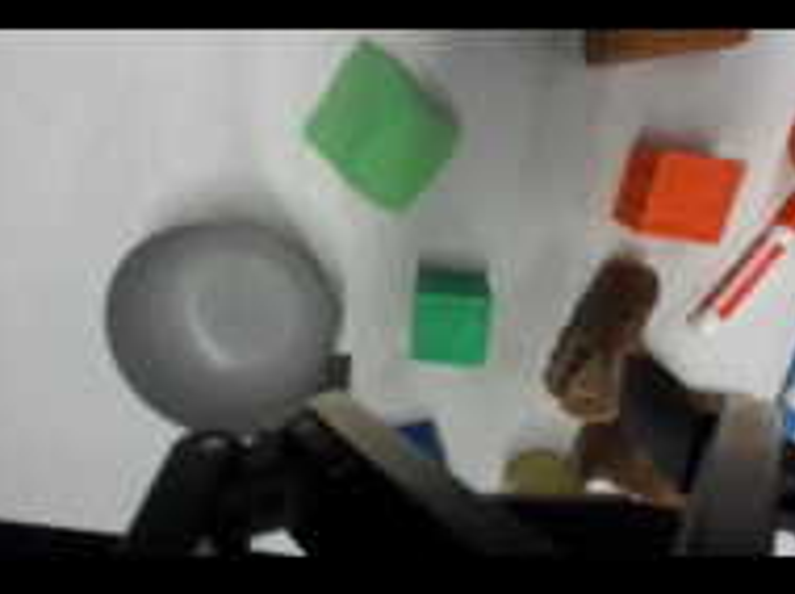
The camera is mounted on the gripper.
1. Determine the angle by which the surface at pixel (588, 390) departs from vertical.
Approx. 53 deg
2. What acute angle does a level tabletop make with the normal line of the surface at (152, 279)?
Approx. 24 deg
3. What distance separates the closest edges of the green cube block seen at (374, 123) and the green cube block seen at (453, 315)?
Approx. 5.2 centimeters
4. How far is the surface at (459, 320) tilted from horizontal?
Approx. 1 deg
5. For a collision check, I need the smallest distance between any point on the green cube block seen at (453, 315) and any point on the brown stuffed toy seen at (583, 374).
Approx. 6.3 centimeters
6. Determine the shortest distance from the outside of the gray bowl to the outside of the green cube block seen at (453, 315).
Approx. 6.4 centimeters
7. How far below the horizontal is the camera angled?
Approx. 71 deg
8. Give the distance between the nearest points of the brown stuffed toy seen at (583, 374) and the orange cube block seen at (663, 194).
Approx. 2.6 centimeters
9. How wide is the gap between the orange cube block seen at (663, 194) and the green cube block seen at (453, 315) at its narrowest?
Approx. 10.1 centimeters
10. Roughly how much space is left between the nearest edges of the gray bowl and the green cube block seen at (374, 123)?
Approx. 8.0 centimeters
